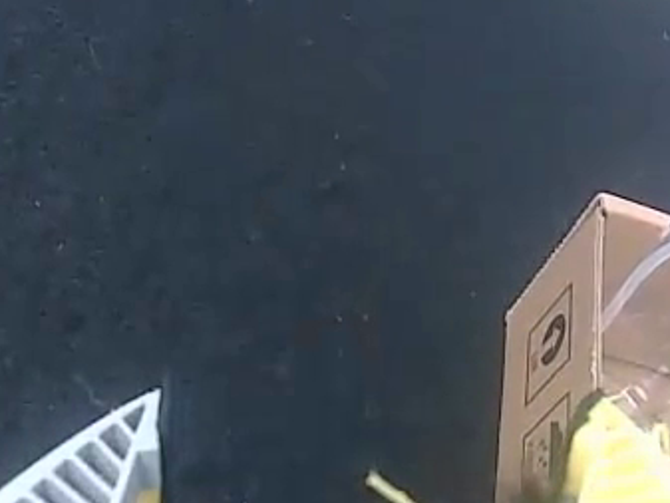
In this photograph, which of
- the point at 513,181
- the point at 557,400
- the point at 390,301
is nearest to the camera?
the point at 557,400

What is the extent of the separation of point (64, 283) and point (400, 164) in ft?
0.36

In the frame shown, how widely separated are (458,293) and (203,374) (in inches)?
3.09

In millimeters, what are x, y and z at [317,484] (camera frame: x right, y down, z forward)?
(-4, 54, 207)

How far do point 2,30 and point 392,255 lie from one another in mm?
131

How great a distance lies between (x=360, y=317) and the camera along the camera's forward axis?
239 mm

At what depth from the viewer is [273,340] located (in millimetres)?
226

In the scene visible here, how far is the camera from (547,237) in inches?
10.94

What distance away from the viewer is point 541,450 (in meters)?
0.20

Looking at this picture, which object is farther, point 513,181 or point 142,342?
point 513,181

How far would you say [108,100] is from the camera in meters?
0.26

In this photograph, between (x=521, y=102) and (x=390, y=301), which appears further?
(x=521, y=102)

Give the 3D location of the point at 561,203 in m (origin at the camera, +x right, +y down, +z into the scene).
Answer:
(0.070, -0.015, 0.289)

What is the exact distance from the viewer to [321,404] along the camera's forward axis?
220 millimetres

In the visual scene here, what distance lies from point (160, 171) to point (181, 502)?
0.10 meters

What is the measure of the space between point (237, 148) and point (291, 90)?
3.3 cm

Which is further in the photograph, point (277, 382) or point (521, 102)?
point (521, 102)

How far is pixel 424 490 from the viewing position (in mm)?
214

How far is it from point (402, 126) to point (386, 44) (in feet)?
0.12

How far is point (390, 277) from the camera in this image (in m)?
0.25

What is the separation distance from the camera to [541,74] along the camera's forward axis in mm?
328

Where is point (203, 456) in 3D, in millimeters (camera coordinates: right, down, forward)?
(-30, 47, 202)

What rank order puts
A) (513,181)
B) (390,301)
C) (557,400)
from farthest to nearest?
1. (513,181)
2. (390,301)
3. (557,400)
